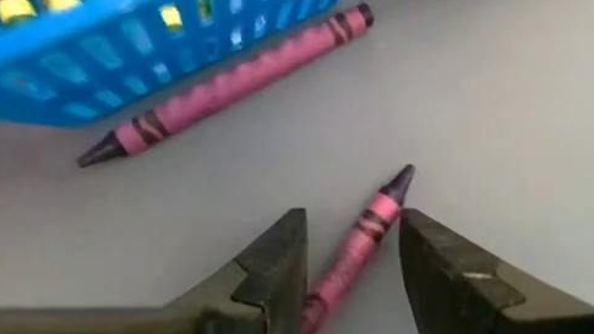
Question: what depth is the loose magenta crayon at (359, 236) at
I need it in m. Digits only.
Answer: 0.106

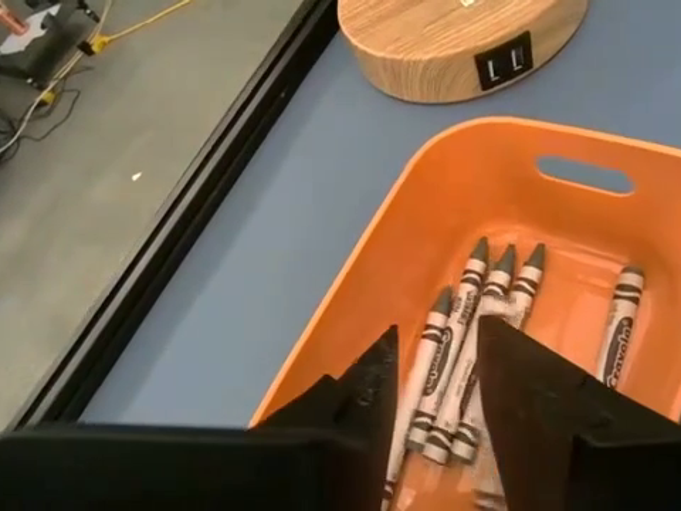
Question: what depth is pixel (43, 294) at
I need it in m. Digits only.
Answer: 1.811

